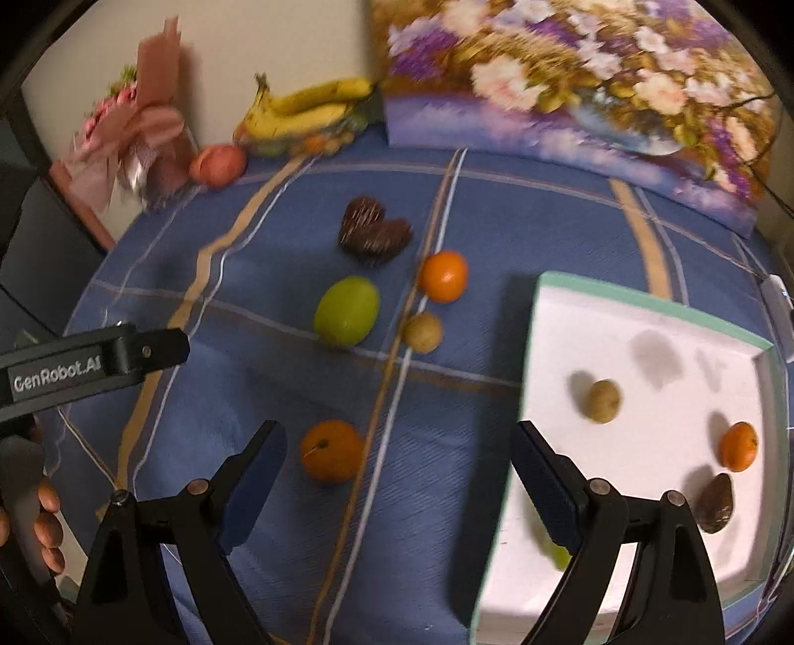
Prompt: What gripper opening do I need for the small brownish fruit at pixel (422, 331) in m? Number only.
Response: 0.025

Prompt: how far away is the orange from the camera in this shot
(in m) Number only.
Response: 0.150

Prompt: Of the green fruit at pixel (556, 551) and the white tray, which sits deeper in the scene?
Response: white tray

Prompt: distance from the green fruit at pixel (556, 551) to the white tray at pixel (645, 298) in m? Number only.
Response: 0.178

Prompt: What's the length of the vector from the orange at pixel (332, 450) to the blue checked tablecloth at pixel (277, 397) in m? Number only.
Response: 0.069

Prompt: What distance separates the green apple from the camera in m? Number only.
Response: 0.186

